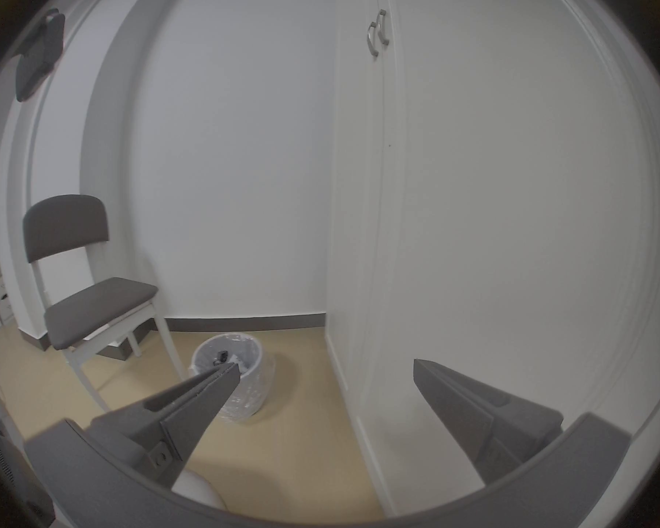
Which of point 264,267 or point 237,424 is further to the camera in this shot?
point 264,267

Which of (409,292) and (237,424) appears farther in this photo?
(237,424)

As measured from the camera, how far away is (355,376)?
0.460m

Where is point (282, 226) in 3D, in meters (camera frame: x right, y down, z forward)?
(-0.225, -0.177, 0.870)

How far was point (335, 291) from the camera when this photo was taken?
2.090 feet

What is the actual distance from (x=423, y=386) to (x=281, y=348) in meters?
0.923

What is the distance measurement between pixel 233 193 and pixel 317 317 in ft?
2.532

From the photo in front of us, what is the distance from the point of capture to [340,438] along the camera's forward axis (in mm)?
475

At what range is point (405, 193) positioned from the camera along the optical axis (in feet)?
0.814

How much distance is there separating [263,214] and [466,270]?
837 millimetres

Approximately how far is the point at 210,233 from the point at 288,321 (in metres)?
0.618

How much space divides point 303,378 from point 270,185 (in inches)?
33.65

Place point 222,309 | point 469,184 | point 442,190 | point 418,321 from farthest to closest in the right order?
point 222,309 > point 418,321 > point 442,190 > point 469,184

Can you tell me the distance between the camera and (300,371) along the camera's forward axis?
748 mm

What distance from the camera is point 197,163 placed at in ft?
2.264

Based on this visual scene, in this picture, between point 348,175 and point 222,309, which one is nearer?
point 348,175

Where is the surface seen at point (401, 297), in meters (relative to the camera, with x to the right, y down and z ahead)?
(0.107, 0.050, 0.271)

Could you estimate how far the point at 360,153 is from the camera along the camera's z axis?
0.387 m

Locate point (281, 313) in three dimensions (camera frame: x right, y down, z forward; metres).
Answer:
(-0.265, 0.273, 1.001)

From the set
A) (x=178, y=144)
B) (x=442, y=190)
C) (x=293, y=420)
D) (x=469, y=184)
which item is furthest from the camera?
(x=178, y=144)

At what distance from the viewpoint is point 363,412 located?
0.403 meters

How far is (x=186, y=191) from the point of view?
713mm

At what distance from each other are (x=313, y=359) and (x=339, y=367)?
0.817 feet
